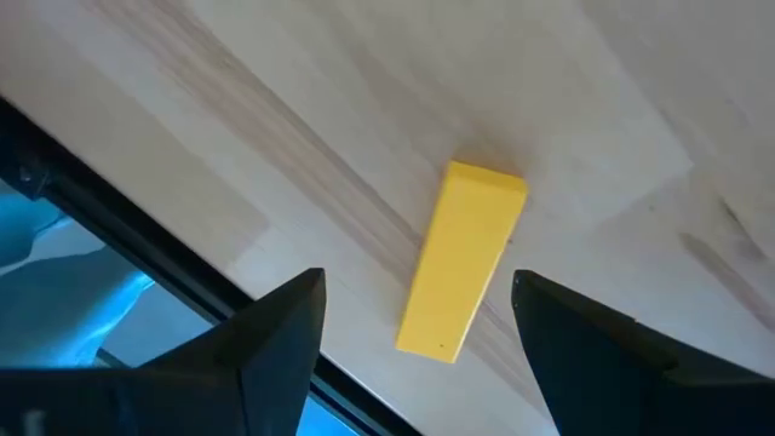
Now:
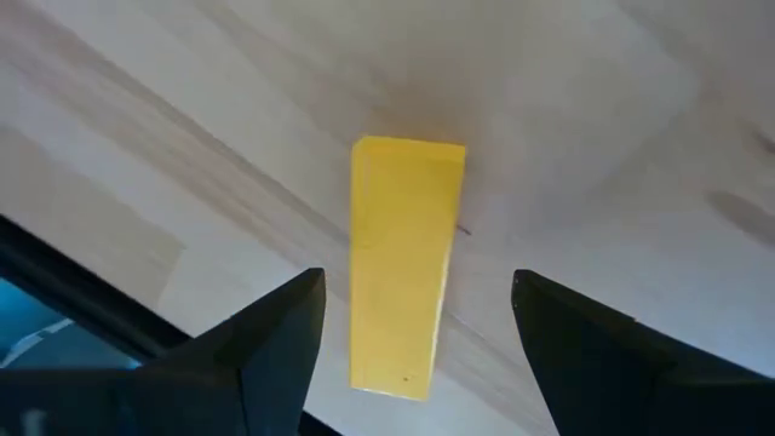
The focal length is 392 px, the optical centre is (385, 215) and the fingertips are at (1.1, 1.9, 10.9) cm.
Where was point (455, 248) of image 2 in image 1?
[503, 255]
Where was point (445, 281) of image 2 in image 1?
[489, 279]
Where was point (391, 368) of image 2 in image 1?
[431, 337]
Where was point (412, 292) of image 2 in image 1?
[461, 285]
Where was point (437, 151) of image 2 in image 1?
[504, 180]
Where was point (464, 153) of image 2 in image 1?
[526, 187]
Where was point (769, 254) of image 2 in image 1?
[713, 280]
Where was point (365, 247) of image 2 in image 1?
[434, 248]
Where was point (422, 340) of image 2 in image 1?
[459, 319]
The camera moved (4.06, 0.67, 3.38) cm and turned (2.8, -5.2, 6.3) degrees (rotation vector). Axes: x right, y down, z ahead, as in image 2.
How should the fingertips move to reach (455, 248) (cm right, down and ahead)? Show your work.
Same point in image 1: (503, 255)
Lens distortion: small
With the camera's turn undone = (503, 255) rotated by (-2.8, 5.2, -6.3) degrees = (549, 260)
Disparity in x = 549 - 455 = 94 px
Pixels from centre = 549 - 385 = 164 px
Depth = (focal length × move right - pixels from centre × move ahead) / disparity = (392 × 4.06 - 164 × 3.38) / 94 = (1591.52 - 554.32) / 94 = 1037.2 / 94 = 11.0 cm
Right of the camera = (x - centre x) × depth / focal length = (455 - 385) × 11.0 / 392 = 2.0 cm
Down from the camera = (y - centre y) × depth / focal length = (248 - 215) × 11.0 / 392 = 0.9 cm
From the fingertips = (right, down, depth) - fingertips = (2.0, 0.9, 11.0) - (1.1, 1.9, 10.9) = (0.9, -1.0, 0.1) cm
Between the fingers? yes
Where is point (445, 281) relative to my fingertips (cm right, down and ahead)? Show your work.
Same point in image 1: (489, 279)
Lens distortion: small
With the camera's turn undone = (489, 279) rotated by (-2.8, 5.2, -6.3) degrees = (537, 287)
Disparity in x = 537 - 445 = 92 px
Pixels from centre = 537 - 385 = 152 px
Depth = (focal length × move right - pixels from centre × move ahead) / disparity = (392 × 4.06 - 152 × 3.38) / 92 = (1591.52 - 513.76) / 92 = 1077.76 / 92 = 11.7 cm
Right of the camera = (x - centre x) × depth / focal length = (445 - 385) × 11.7 / 392 = 1.8 cm
Down from the camera = (y - centre y) × depth / focal length = (281 - 215) × 11.7 / 392 = 2.0 cm
From the fingertips = (right, down, depth) - fingertips = (1.8, 2.0, 11.7) - (1.1, 1.9, 10.9) = (0.7, 0.1, 0.8) cm
Between the fingers? maybe
